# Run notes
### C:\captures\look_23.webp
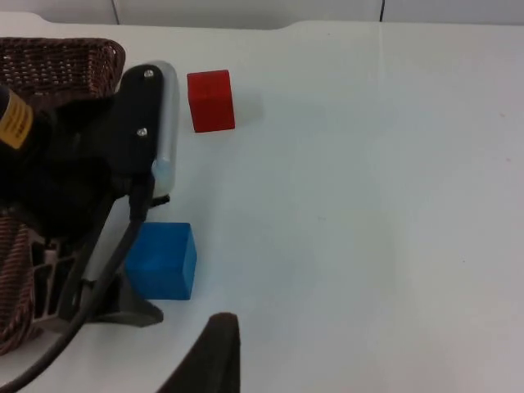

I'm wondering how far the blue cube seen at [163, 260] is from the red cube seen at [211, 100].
distance from the red cube seen at [211, 100] to the blue cube seen at [163, 260] is roughly 8.6 inches

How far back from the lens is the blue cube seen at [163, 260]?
The blue cube seen at [163, 260] appears at a camera distance of 16.1 inches.

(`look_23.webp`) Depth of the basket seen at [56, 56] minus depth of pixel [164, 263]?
Behind pixel [164, 263], at a greater camera distance, sits the basket seen at [56, 56], by 7.5 inches.

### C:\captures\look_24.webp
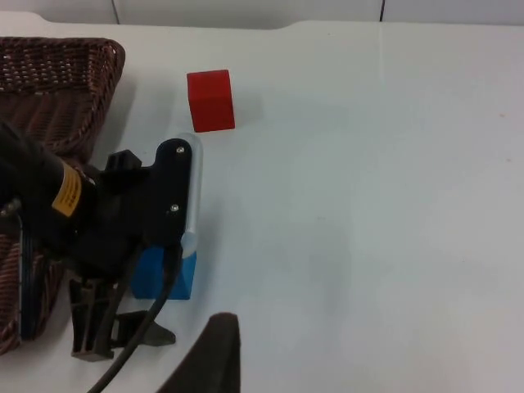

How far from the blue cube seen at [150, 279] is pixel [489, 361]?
Taking depth into account, pixel [489, 361] and the blue cube seen at [150, 279] are 10.9 inches apart.

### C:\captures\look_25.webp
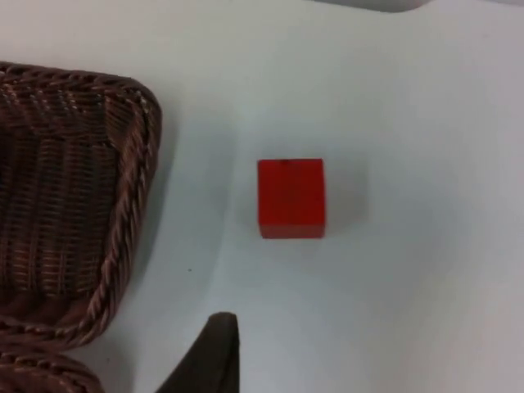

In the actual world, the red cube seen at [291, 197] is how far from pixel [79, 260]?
The direct distance between the red cube seen at [291, 197] and pixel [79, 260] works out to 6.7 inches.

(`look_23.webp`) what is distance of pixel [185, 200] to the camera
The camera is separated from pixel [185, 200] by 20.3 inches.

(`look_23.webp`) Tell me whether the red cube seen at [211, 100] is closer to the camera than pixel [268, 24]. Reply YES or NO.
YES

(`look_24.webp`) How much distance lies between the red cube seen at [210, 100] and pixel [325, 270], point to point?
Measured in 3D, the distance from the red cube seen at [210, 100] to pixel [325, 270] is 9.1 inches.

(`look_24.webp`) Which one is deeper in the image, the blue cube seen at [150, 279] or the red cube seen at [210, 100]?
Depth comparison of the red cube seen at [210, 100] and the blue cube seen at [150, 279]: the farther is the red cube.

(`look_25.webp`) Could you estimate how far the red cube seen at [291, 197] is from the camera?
The camera sees the red cube seen at [291, 197] at a depth of 14.0 inches.

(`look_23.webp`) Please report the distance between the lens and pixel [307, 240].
From the lens, pixel [307, 240] is about 18.7 inches away.

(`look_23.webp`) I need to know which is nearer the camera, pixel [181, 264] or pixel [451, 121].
Comparing pixel [181, 264] and pixel [451, 121], the smaller distance from the camera belongs to pixel [181, 264].

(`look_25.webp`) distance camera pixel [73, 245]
In camera coordinates, pixel [73, 245] has a depth of 15.3 inches.

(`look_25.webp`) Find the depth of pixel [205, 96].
Pixel [205, 96] lies at roughly 17.3 inches from the camera.

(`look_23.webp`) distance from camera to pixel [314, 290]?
Pixel [314, 290] lies at roughly 17.3 inches from the camera.

